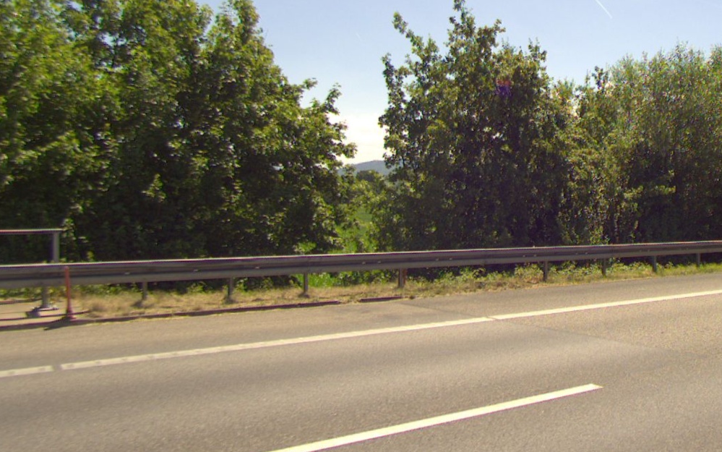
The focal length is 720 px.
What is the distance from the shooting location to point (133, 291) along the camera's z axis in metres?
14.5

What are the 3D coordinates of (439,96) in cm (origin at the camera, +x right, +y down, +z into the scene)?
(231, -364, 2087)

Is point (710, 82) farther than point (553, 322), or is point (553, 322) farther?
point (710, 82)

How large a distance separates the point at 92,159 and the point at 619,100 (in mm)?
21116

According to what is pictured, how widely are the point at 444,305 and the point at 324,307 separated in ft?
6.40

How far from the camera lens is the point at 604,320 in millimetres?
9689

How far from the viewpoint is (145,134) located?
50.7 feet

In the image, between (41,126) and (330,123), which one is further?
(330,123)

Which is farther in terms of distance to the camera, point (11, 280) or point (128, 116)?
point (128, 116)

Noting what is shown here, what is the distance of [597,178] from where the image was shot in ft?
66.8

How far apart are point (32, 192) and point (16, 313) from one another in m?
4.79

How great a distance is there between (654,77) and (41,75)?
18.5 m

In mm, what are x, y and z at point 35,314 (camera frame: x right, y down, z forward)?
(-4357, 1163, 10746)

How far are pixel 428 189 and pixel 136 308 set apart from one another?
9.85 meters

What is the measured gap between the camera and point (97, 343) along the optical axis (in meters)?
8.86

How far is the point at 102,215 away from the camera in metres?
15.1

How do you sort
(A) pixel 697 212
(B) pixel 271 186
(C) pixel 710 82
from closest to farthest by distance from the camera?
(B) pixel 271 186
(A) pixel 697 212
(C) pixel 710 82

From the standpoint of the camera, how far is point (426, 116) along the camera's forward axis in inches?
823

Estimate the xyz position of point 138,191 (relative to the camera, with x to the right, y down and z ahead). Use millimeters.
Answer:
(-4414, -680, 15553)

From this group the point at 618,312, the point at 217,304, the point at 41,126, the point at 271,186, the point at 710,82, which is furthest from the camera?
the point at 710,82

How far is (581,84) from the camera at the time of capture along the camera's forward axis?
88.2 feet

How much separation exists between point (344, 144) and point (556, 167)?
23.4ft

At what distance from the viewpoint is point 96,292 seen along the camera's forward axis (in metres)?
12.2
